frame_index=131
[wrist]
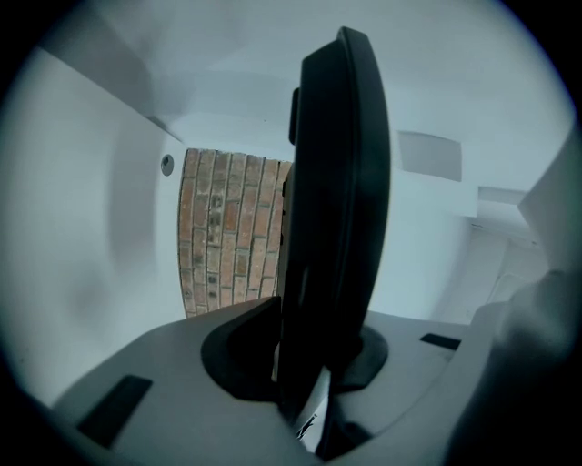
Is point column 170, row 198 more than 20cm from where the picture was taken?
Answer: Yep
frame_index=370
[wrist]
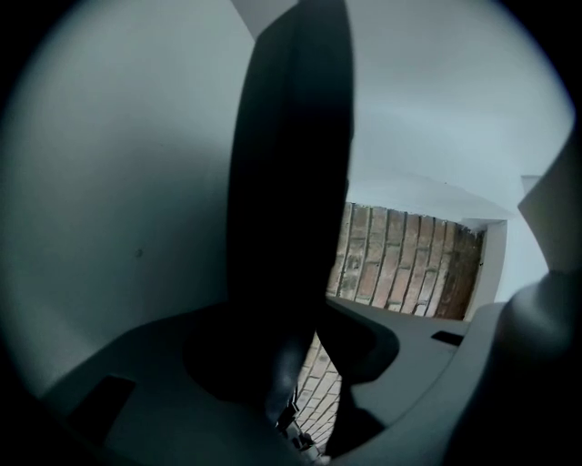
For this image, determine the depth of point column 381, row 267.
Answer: 39.7cm
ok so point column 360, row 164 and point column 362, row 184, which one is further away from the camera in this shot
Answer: Point column 362, row 184
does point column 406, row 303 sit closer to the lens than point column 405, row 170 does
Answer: Nope
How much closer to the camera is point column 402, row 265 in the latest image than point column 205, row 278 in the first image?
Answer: 11.4cm
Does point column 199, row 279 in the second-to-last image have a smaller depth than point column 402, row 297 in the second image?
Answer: Nope
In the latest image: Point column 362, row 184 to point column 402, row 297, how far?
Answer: 40.7cm
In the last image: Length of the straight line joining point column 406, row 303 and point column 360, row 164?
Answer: 48.9cm
